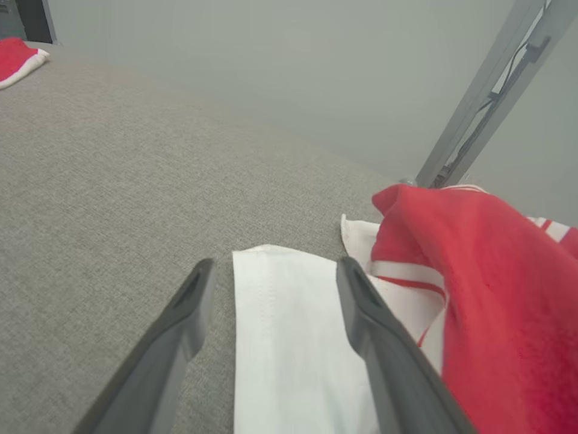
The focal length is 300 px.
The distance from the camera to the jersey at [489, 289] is 11.0 centimeters.
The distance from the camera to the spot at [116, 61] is 71.6 centimeters.
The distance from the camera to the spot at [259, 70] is 59.2 centimeters.
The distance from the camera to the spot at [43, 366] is 10.6 centimeters.
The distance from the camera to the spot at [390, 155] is 57.5 centimeters.
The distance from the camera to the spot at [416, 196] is 14.7 centimeters.
